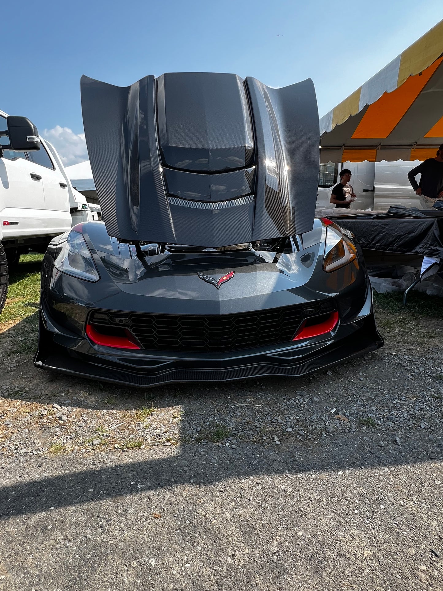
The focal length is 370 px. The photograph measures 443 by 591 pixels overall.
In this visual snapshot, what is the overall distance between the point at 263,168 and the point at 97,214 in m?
5.38

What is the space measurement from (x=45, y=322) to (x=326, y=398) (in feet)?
4.76

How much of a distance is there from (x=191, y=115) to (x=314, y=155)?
2.78ft

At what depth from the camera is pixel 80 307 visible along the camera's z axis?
179 cm

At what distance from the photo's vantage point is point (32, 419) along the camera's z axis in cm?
165

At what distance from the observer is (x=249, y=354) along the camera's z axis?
1.80 m

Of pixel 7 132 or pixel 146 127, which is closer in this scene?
pixel 146 127

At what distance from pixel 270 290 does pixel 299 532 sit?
102 centimetres

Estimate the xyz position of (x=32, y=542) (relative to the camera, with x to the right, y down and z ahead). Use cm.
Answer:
(-53, 69, 104)

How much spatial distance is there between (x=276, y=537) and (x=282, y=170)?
2.02 meters

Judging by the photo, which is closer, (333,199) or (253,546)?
(253,546)

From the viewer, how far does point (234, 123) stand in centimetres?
243

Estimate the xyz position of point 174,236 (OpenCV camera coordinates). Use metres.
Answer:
(-0.25, -0.32, 2.03)

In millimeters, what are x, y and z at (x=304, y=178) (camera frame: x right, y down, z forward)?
(535, -758, 2400)

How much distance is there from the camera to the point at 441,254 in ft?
10.0

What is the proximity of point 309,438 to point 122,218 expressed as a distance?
152 cm

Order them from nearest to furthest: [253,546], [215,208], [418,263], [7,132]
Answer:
[253,546] < [215,208] < [7,132] < [418,263]

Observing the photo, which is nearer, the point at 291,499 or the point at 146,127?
the point at 291,499

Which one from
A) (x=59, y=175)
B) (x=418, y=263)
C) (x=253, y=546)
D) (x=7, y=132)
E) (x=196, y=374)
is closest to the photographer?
(x=253, y=546)

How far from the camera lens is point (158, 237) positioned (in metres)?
2.02

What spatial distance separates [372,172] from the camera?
28.3 ft

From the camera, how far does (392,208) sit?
14.4 ft

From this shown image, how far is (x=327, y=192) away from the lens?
27.7 feet
